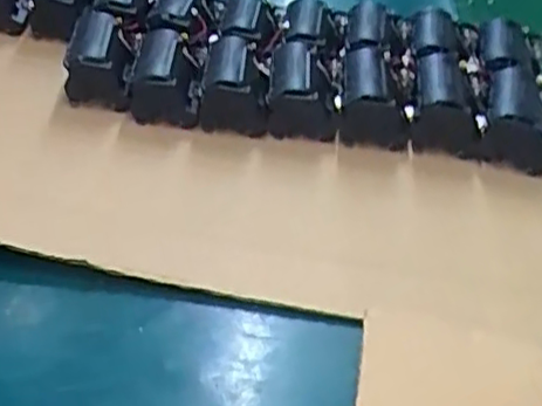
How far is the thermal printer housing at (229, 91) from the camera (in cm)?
50.6
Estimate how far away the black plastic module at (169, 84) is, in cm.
50.9
